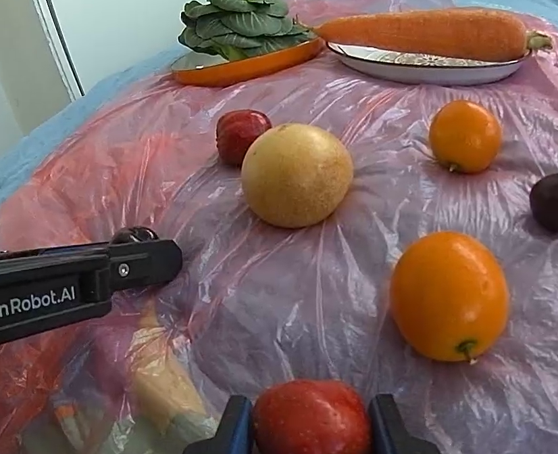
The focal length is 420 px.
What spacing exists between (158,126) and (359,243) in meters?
0.196

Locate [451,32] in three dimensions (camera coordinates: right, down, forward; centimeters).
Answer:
(14.0, -17.2, 30.5)

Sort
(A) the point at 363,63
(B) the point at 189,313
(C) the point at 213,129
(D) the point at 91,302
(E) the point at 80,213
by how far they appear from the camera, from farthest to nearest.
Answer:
(A) the point at 363,63 > (C) the point at 213,129 > (E) the point at 80,213 > (B) the point at 189,313 > (D) the point at 91,302

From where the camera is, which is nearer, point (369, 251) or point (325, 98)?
point (369, 251)

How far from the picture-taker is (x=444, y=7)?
0.453 metres

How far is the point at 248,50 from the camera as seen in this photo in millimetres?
396

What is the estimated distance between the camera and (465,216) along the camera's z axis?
166mm

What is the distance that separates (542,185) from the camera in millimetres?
149

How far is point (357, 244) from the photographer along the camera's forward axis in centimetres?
16.7

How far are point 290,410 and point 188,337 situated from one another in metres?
0.061

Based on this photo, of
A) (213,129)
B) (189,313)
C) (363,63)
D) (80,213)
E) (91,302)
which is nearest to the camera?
(91,302)

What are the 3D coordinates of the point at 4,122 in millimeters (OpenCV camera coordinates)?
(-979, -414, 1225)

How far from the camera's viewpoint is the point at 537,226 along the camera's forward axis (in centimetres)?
15.2

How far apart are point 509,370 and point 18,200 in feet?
1.048

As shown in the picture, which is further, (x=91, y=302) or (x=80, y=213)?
(x=80, y=213)

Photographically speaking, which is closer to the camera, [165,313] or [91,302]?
[91,302]

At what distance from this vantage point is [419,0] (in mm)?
459

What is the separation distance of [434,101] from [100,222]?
0.727ft

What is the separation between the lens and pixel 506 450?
0.088 meters

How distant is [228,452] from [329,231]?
0.112 m

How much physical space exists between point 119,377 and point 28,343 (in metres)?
0.058

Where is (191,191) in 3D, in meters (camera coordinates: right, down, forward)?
(-0.048, -0.020, 0.224)

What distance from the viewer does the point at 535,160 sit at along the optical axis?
18.3 cm
